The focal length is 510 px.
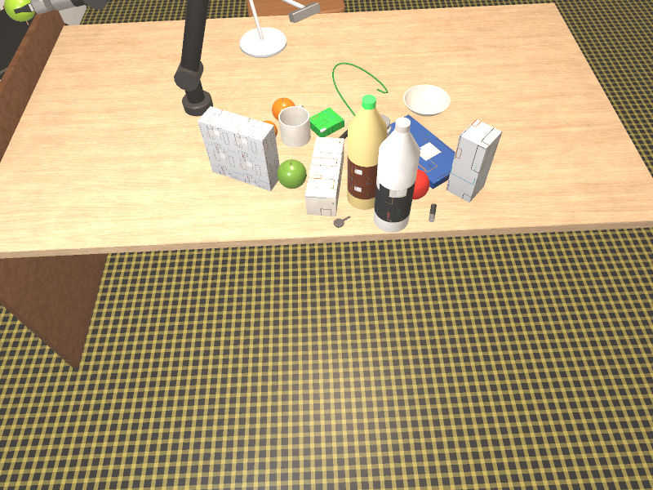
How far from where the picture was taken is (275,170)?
131.6 cm

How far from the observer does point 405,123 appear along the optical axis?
1.017 m

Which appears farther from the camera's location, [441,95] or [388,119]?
[441,95]

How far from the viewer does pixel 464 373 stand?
5.775 ft

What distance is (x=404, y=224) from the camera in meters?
1.237

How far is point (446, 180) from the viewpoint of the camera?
1.335 m

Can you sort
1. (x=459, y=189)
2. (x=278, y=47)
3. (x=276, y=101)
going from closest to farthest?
(x=459, y=189)
(x=276, y=101)
(x=278, y=47)

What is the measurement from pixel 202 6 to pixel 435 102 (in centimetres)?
70.7

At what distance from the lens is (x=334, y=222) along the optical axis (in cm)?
126.6

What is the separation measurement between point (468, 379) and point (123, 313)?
129.5 cm

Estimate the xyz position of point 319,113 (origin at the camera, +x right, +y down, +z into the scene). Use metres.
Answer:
(-0.020, -0.379, 1.467)

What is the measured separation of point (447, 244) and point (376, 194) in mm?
982

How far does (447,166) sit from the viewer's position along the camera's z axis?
1341mm

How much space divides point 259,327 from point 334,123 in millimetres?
834

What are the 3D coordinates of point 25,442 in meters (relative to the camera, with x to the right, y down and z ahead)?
(-0.988, 0.647, 1.663)

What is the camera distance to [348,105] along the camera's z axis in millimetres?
1527

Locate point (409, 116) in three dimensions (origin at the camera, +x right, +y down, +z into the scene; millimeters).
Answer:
(239, -370, 1459)

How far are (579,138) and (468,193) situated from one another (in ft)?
1.367

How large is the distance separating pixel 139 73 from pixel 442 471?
5.222 ft

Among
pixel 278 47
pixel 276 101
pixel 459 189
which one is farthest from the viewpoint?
pixel 278 47

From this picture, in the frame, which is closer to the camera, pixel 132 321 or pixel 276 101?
pixel 276 101

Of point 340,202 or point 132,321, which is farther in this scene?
point 132,321

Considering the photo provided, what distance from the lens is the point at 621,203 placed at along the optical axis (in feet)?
4.203
